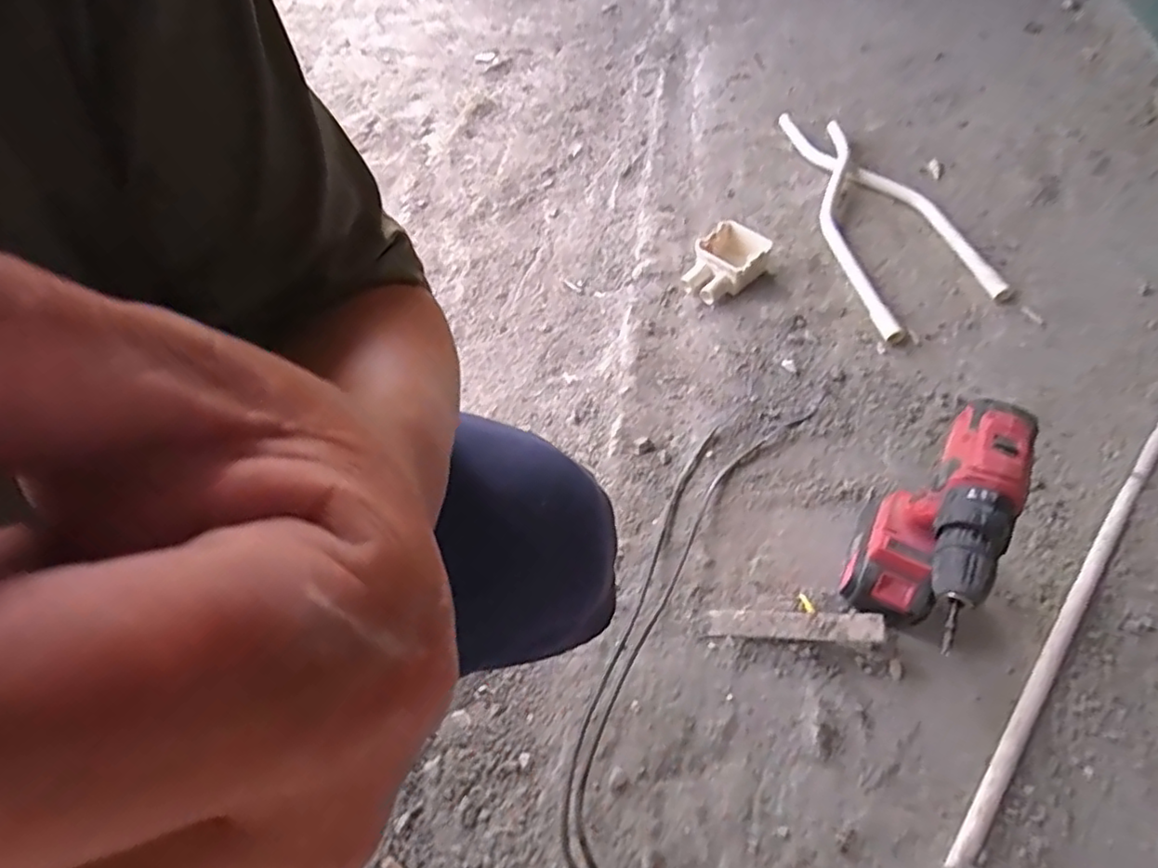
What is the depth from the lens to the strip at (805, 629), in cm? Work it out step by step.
Edges: (703, 622), (887, 631)
Real size parallel to the image plane ≈ 17.7 cm
Size in pixels = √((887 − 703)² + (631 − 622)²) = 184 px
Focal length ≈ 630 px
Depth = focal length × real size / size in pixels = 630 × 17.7 / 184 = 60.6 cm
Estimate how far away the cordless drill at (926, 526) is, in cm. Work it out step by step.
Edges: (998, 402), (890, 625)
Real size parallel to the image plane ≈ 20.8 cm
Size in pixels = √((998 − 890)² + (625 − 402)²) = 248 px
Depth = focal length × real size / size in pixels = 630 × 20.8 / 248 = 52.8 cm
